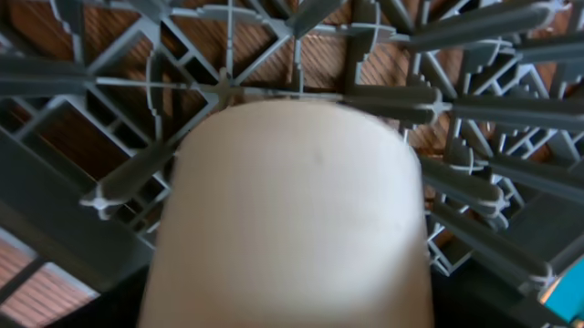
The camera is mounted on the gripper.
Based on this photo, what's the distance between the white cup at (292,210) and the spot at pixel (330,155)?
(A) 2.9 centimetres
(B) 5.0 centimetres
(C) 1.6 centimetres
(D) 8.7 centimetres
C
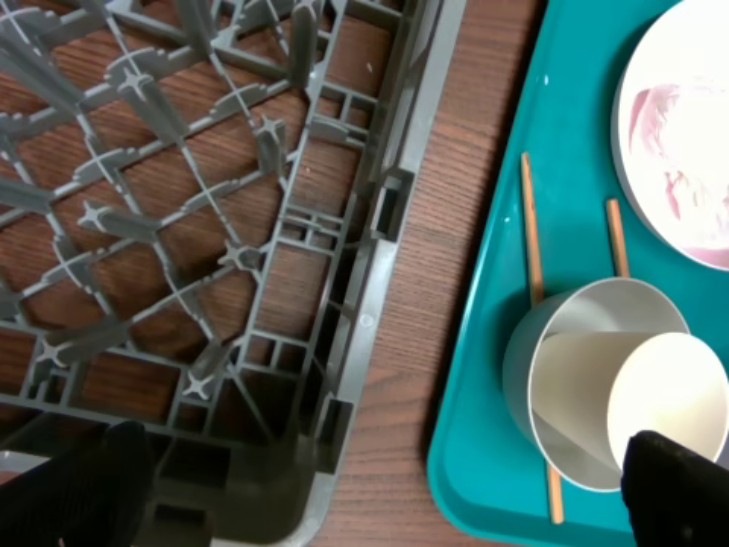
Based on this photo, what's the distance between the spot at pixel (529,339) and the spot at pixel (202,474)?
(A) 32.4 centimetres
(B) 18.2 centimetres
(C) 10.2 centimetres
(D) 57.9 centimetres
B
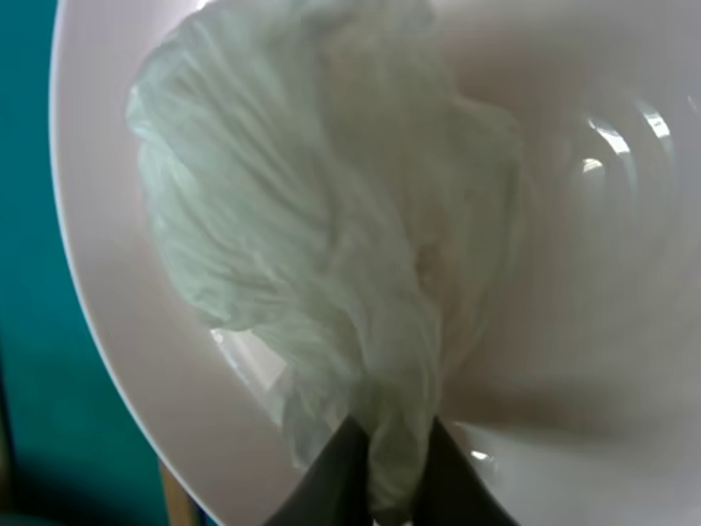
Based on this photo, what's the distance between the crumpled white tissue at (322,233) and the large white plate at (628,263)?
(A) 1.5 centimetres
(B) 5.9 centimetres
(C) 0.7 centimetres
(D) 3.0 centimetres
B
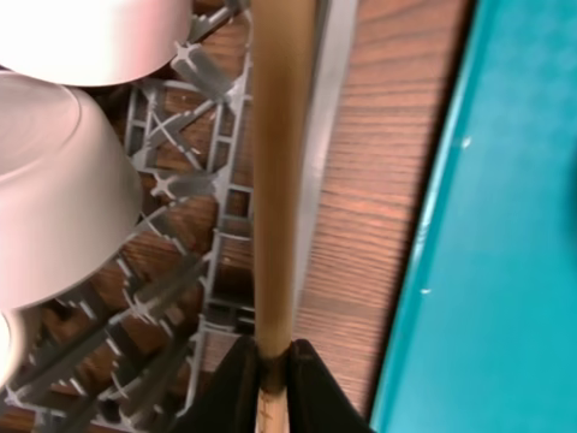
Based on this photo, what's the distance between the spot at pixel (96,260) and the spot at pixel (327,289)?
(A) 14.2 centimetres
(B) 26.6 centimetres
A
